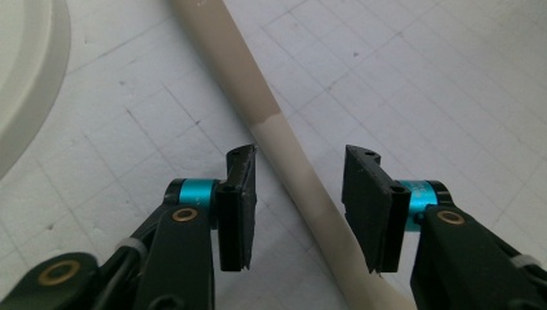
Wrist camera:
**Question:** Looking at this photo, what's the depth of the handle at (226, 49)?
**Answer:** It's 12.1 cm away.

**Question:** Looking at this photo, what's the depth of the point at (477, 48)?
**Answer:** It's 15.6 cm away.

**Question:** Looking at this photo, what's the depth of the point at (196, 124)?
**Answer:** It's 12.3 cm away.

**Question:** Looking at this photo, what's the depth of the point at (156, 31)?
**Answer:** It's 13.8 cm away.

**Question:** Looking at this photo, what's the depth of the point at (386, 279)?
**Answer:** It's 10.3 cm away.

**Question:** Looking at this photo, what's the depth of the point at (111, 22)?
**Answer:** It's 13.7 cm away.

